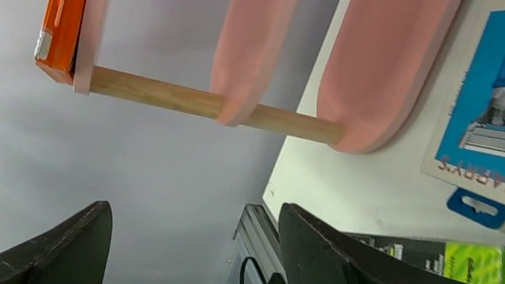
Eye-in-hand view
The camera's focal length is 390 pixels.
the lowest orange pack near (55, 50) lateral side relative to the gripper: left
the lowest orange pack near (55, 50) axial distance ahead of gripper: 18.2cm
